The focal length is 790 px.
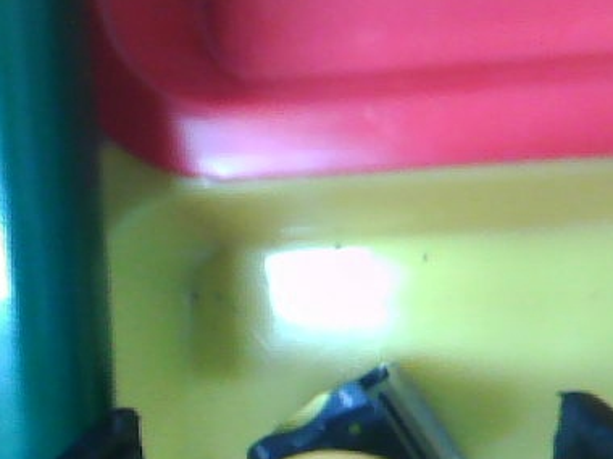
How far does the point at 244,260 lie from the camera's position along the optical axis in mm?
186

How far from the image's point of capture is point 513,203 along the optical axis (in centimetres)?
16.3

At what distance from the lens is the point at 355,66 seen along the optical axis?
18.1 centimetres

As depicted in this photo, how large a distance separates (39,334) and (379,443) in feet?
0.19

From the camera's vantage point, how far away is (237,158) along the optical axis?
154 millimetres

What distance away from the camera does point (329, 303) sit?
0.600 feet

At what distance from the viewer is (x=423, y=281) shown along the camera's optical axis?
0.589 ft

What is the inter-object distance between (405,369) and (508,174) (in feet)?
0.18

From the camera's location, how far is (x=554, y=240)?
0.17 meters

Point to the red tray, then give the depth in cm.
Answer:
[508, 24], 17.6 cm

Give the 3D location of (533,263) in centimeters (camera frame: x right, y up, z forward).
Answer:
(5.1, -0.8, 17.6)

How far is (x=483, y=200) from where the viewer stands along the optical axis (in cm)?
16.1

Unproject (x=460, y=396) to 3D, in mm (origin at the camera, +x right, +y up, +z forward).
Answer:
(35, -38, 178)

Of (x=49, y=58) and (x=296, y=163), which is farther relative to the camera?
(x=296, y=163)

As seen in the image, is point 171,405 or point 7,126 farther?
point 171,405

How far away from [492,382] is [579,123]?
0.06m

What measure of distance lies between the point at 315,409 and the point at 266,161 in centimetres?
4.8

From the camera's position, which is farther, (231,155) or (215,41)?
(215,41)
